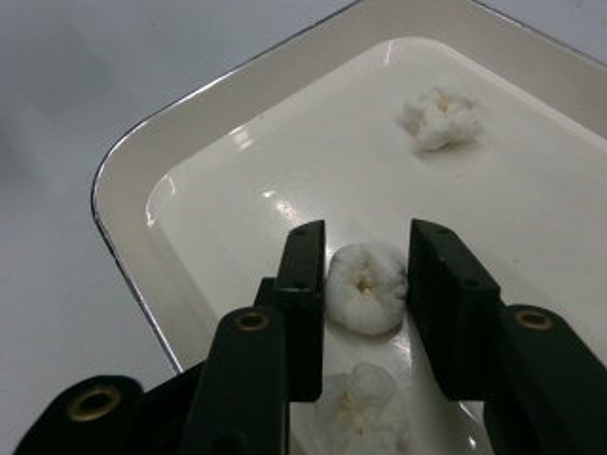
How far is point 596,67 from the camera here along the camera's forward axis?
0.121 meters

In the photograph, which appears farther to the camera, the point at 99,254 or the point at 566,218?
the point at 99,254

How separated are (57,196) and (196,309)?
3.03 inches

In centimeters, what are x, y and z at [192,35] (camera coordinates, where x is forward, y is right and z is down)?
(19.7, -5.2, -9.1)

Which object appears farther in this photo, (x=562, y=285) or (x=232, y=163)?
(x=232, y=163)

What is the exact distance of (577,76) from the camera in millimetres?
126

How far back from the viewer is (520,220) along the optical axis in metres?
0.116

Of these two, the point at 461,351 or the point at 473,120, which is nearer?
the point at 461,351

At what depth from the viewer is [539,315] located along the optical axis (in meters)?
0.063

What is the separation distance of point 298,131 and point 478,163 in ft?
0.208

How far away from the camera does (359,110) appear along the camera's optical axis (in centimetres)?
15.1

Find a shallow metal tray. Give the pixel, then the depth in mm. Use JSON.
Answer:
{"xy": [120, 190], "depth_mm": 135}

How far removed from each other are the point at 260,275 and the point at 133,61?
13.2 centimetres

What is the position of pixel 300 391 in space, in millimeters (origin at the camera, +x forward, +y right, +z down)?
(75, 0, 30)

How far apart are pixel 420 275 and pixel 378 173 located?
2.17 inches

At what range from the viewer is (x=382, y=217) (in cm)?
12.4

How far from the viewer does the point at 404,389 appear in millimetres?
98

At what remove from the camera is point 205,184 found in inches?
5.68
